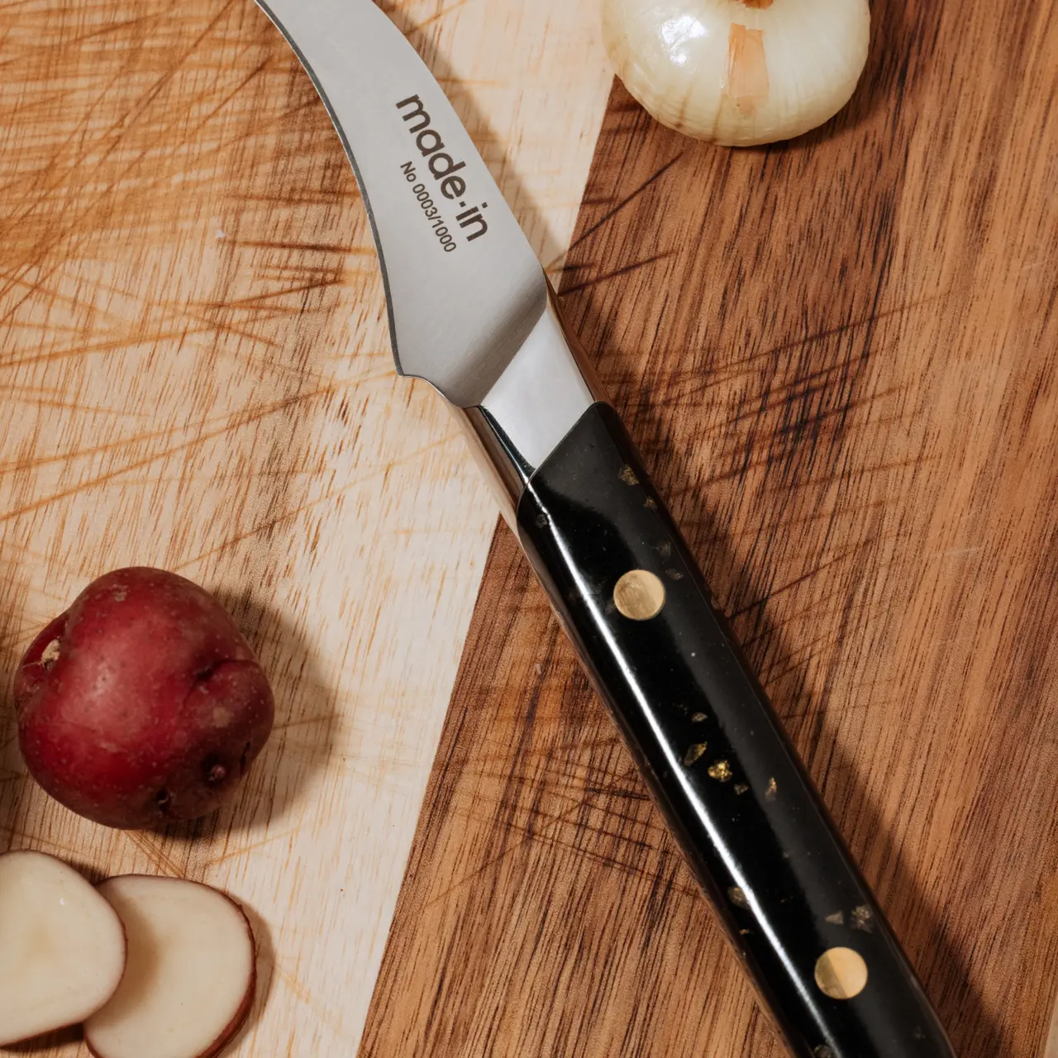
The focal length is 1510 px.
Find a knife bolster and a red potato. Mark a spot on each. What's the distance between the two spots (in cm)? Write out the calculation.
Knife bolster: at (530, 407), depth ≈ 24.9 cm
Red potato: at (142, 702), depth ≈ 23.9 cm
Gap in the image plane ≈ 7.7 cm
Depth gap = 24.9 - 23.9 = 1.0 cm
Straight-line distance = √(gap in the image plane² + depth gap²) = √(7.7² + 1.0²) = 7.8 cm
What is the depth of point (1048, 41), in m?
0.276
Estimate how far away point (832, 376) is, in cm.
27.1
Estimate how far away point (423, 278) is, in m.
0.257
